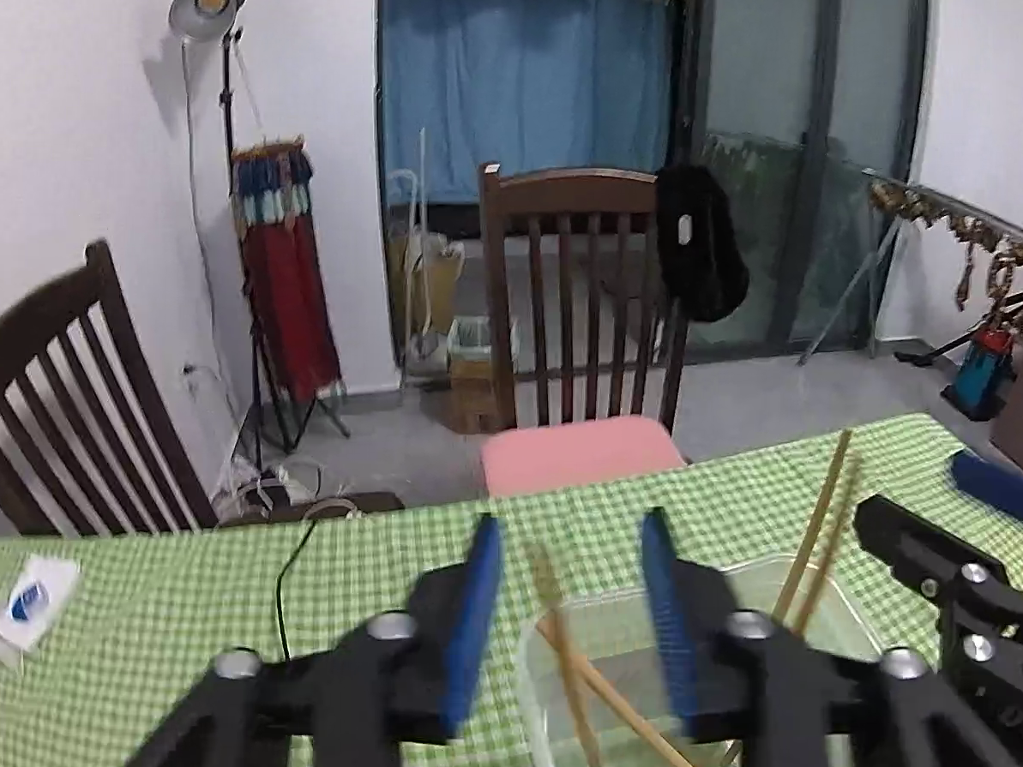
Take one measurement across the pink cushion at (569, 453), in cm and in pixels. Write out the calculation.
Real size ≈ 36.4 cm
Endpoints: (482, 466), (672, 439)
Size in pixels = sqrt((672 - 482)^2 + (466 - 439)^2) = 192 px
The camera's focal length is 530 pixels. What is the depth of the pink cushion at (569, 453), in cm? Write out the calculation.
Depth = focal length * real size / size in pixels = 530 * 36.4 / 192 = 100.5 cm
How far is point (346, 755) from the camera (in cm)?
5.0
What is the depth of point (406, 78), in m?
2.291
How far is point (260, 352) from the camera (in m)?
1.365
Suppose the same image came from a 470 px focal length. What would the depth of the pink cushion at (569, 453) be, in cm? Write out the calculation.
Depth = focal length * real size / size in pixels = 470 * 36.4 / 192 = 89.1 cm
